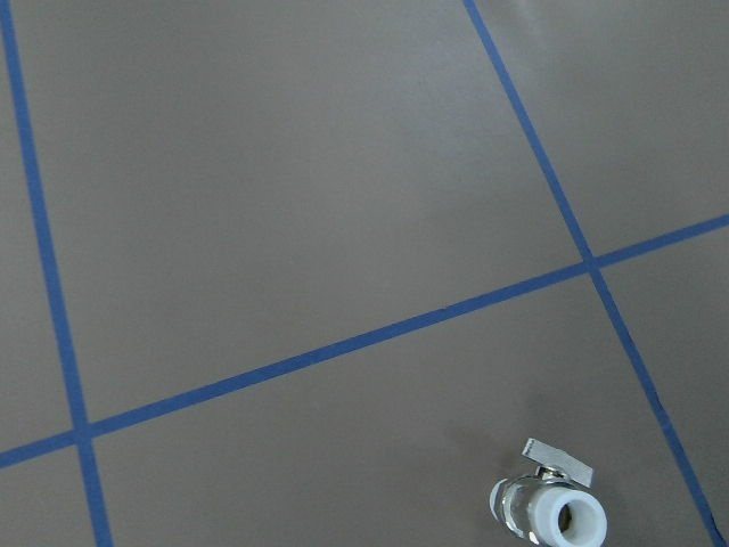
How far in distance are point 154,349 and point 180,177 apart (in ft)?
0.446

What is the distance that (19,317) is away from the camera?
375 millimetres

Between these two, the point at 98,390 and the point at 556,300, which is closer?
the point at 98,390

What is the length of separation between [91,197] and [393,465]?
0.303 m

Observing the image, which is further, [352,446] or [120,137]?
[120,137]

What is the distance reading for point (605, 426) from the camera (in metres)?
0.406

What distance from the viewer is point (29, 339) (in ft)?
1.219

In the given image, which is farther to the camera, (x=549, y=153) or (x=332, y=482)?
(x=549, y=153)

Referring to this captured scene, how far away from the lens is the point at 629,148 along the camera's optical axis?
47.8 cm

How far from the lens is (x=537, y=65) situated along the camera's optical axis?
49.0 centimetres

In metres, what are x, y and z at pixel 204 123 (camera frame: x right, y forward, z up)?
(-0.131, 0.432, 0.124)

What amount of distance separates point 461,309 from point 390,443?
0.383 ft

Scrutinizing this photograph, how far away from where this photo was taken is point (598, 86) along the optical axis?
1.615 ft

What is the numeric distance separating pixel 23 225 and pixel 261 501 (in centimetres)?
26.8

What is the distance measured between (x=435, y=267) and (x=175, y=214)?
20.7 centimetres

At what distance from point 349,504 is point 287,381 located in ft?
0.314

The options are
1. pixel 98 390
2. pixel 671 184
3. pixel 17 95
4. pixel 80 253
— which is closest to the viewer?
pixel 98 390

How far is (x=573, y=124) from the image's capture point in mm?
477

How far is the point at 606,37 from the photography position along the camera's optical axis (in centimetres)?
51.0

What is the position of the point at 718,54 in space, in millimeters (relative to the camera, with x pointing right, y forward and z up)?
(353, 524, 221)

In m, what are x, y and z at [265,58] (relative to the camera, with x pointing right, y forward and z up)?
(-0.085, 0.455, 0.187)

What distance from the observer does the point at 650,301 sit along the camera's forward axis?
440 millimetres

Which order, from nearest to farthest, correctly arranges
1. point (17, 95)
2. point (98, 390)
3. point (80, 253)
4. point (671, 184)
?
point (98, 390) < point (80, 253) < point (17, 95) < point (671, 184)
